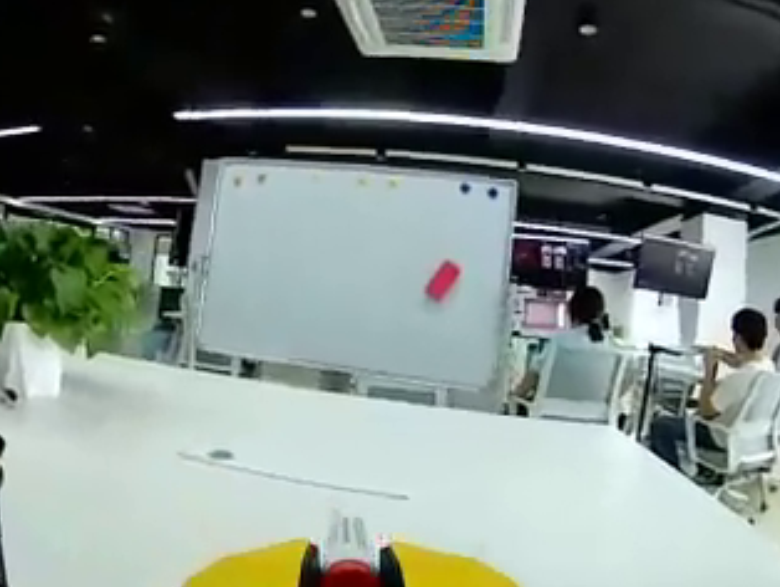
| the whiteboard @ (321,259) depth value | 149 cm |
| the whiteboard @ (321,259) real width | 58 cm |
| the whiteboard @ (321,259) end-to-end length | 91 cm |
